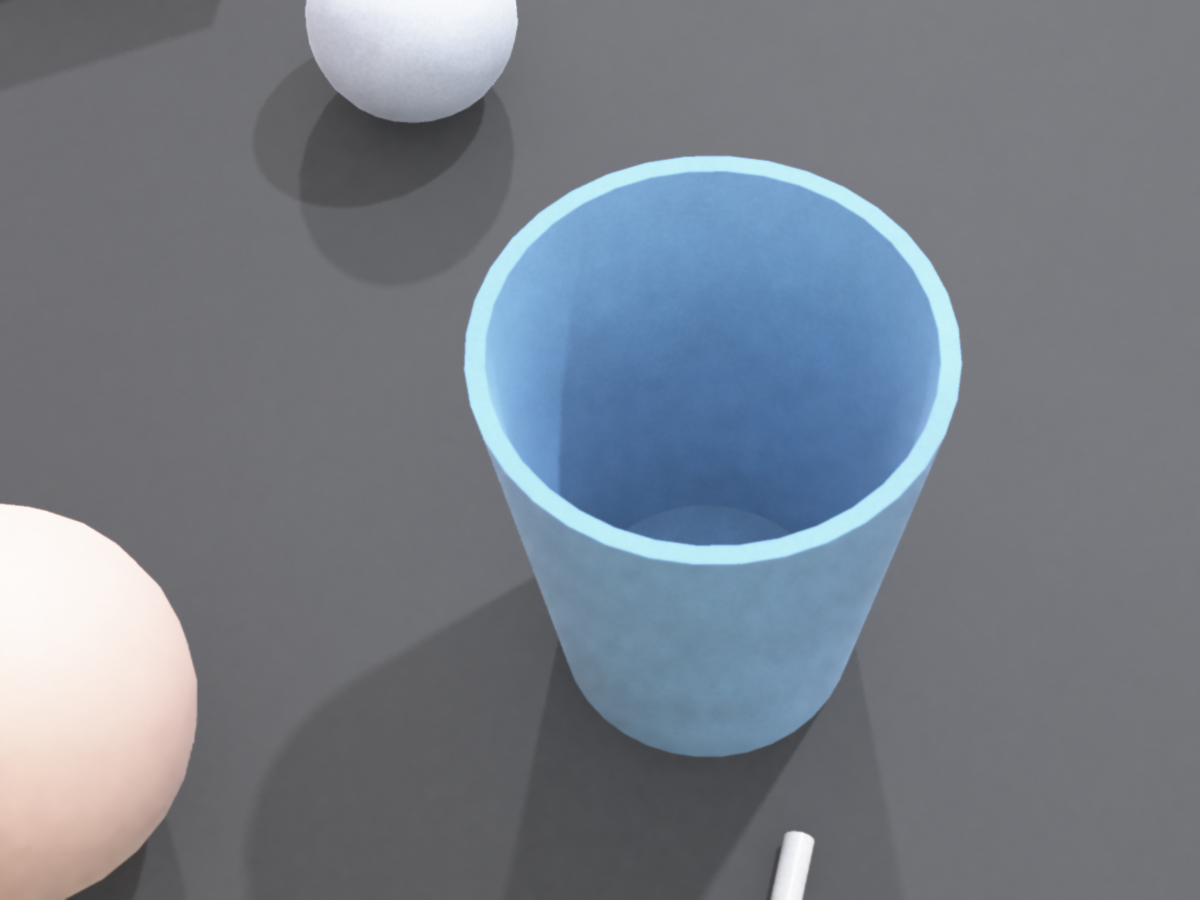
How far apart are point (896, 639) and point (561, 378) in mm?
83

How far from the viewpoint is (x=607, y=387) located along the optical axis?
0.408 m

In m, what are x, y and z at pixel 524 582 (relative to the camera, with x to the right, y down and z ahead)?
(-0.014, 0.024, 0.438)

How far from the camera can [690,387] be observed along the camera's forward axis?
0.416 metres

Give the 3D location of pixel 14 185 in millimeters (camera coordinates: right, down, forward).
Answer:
(-120, -54, 492)

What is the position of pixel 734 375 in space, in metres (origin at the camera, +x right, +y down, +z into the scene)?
(0.023, -0.013, 0.413)

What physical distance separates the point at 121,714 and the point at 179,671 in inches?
0.68

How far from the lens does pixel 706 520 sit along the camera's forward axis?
43.9 cm

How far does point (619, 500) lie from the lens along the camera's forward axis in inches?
16.98

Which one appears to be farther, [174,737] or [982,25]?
[982,25]

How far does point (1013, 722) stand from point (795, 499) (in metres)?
0.055

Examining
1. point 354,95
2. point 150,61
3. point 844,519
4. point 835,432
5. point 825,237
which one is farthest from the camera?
point 150,61

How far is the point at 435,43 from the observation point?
466 millimetres

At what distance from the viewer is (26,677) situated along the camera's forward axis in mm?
360

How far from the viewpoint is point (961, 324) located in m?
0.466

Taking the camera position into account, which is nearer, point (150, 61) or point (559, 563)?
point (559, 563)

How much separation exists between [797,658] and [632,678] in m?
0.028

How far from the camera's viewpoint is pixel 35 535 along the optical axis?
0.377 m

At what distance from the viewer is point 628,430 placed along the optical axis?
41.9 centimetres

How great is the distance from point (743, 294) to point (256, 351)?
0.115 metres

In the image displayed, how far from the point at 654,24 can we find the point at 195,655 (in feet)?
0.566

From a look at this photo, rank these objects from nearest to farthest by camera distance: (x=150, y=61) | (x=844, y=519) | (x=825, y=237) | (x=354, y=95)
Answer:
(x=844, y=519)
(x=825, y=237)
(x=354, y=95)
(x=150, y=61)
